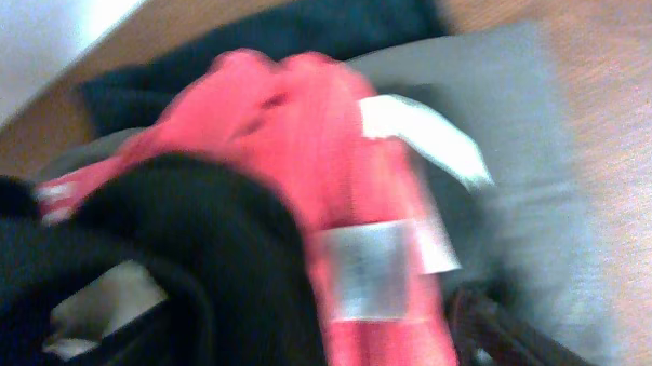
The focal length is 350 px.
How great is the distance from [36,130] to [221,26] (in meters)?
0.192

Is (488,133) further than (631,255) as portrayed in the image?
No

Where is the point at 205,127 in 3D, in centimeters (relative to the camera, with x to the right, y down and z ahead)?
(-4.3, -2.0, 12.6)

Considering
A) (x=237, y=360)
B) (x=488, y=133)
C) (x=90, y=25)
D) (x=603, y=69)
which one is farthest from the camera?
(x=90, y=25)

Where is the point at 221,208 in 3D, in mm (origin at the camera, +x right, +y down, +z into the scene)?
(-27, 7, 91)

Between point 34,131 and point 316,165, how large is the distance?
0.299 metres

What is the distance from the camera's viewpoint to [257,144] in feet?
0.404

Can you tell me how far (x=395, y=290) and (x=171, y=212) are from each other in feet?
0.234

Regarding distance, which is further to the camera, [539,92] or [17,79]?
[17,79]

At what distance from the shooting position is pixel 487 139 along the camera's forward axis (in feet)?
0.506

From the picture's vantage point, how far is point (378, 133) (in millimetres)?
127

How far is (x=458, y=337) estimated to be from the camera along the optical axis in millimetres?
93

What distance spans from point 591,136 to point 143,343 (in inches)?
9.06

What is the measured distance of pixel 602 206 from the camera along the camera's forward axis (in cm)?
19.6

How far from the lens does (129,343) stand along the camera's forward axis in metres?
0.066

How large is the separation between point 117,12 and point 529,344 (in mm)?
303

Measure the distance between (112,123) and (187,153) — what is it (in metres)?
0.135

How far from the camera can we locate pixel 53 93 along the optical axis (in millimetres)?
283

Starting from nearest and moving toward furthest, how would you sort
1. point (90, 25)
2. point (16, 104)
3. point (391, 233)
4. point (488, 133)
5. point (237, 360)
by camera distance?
1. point (237, 360)
2. point (391, 233)
3. point (488, 133)
4. point (90, 25)
5. point (16, 104)

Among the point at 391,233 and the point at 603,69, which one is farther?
the point at 603,69

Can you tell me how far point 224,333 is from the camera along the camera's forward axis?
8.1 centimetres

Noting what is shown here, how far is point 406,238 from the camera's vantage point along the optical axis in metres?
0.114

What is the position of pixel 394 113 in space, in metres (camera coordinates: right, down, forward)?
(0.025, -0.026, 0.132)
